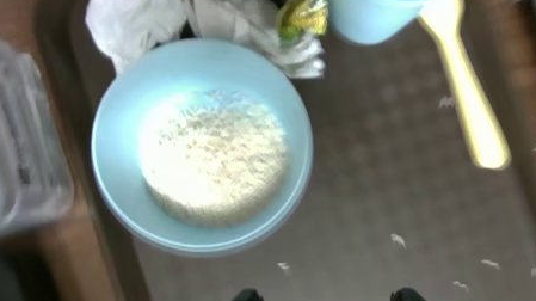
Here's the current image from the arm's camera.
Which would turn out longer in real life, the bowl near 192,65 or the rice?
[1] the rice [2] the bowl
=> 2
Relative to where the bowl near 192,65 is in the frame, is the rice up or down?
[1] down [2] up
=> 1
